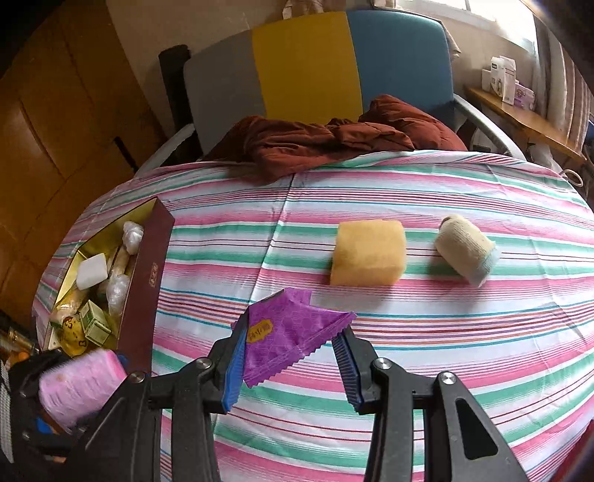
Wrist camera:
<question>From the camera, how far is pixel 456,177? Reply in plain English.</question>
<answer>269 mm or so.</answer>
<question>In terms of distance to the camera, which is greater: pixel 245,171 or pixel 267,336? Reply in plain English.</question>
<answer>Pixel 245,171, by depth.</answer>
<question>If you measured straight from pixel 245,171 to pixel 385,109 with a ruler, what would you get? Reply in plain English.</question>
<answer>Best guess: 397 mm.</answer>
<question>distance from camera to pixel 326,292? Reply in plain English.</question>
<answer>About 213 mm from the camera.</answer>
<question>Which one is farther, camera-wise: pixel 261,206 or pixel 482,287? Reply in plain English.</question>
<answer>Pixel 261,206 sits farther back.</answer>
